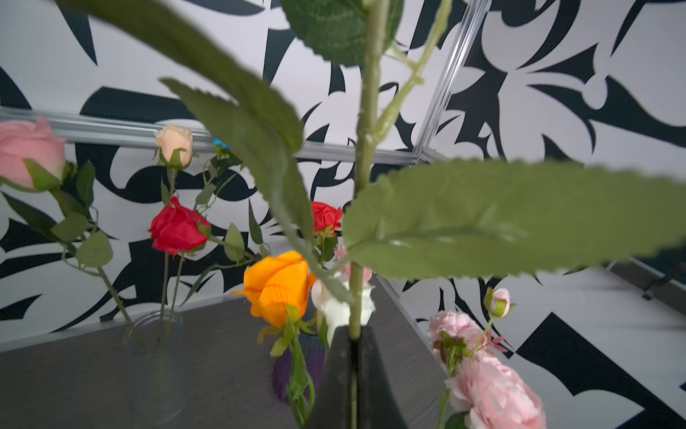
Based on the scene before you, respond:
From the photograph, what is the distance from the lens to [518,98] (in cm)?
55.0

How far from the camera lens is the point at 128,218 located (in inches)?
18.76

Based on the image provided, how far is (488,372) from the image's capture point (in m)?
0.202

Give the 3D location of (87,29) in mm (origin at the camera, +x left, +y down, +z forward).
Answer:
(373, -230, 335)

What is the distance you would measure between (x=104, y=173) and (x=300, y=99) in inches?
14.97

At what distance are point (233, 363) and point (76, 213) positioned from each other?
419 millimetres

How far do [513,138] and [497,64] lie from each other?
0.592 ft

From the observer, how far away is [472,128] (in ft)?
2.103

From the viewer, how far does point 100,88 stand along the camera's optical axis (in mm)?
370

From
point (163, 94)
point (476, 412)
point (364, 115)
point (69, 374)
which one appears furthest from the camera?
point (69, 374)

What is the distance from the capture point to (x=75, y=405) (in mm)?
410

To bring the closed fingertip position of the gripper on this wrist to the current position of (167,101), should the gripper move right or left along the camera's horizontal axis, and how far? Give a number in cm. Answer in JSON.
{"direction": "left", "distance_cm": 31.9}

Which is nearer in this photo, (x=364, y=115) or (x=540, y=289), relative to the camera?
(x=364, y=115)

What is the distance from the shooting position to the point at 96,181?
0.427 meters

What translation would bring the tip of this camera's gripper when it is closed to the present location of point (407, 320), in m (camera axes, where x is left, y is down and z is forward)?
(-0.179, 0.291, 0.666)

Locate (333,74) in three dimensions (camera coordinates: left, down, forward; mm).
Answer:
(41, -269, 527)

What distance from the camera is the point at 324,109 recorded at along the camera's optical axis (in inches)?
21.97

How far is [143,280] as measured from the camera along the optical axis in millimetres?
546

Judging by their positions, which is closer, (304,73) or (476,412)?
(476,412)

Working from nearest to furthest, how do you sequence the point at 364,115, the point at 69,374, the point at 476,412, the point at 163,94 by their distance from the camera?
1. the point at 364,115
2. the point at 476,412
3. the point at 163,94
4. the point at 69,374

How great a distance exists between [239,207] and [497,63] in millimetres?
710

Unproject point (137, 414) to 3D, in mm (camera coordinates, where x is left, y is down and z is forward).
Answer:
(376, 343, 420)

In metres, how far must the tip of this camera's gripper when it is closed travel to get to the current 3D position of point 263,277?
0.137

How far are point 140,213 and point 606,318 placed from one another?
3.006ft

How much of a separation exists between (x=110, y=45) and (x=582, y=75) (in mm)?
809

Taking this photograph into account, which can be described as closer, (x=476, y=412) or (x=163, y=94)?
(x=476, y=412)

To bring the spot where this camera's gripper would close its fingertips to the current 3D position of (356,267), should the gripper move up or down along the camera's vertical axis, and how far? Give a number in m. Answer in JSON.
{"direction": "up", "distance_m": 0.031}
